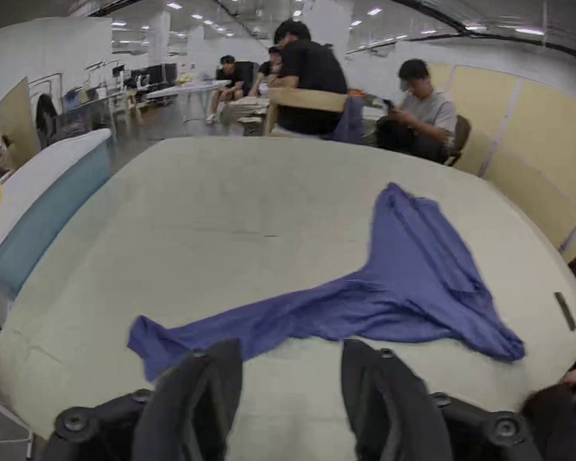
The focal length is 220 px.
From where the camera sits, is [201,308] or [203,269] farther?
[203,269]

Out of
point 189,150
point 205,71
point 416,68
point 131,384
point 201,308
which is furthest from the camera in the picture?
point 205,71

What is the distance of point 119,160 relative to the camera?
202.1 cm

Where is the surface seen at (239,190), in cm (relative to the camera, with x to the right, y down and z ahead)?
(-13.0, -10.8, 59.1)

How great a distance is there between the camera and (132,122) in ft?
10.808

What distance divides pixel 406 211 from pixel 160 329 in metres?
0.623

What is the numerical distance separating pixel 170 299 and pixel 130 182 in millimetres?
499

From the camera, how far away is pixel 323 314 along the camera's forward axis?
1.074ft

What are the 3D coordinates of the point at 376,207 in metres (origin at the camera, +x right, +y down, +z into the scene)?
(0.244, -0.065, 0.585)

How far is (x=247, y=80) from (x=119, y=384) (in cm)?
357.5

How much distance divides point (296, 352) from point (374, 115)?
2.285m

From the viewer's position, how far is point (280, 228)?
1.593ft

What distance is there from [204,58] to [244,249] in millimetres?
7807

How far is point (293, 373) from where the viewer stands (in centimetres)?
25.9

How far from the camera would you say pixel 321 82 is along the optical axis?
0.989 meters

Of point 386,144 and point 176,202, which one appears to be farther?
point 386,144

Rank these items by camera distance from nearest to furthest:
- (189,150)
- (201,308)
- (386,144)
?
(201,308)
(189,150)
(386,144)

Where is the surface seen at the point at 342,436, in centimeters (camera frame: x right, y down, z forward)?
(6.5, 25.2, 19.2)

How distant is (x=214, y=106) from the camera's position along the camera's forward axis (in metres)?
2.994

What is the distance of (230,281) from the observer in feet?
1.205

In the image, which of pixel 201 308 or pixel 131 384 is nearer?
pixel 131 384

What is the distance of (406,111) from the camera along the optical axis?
3.887 feet

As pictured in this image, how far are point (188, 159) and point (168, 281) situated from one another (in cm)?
54.3
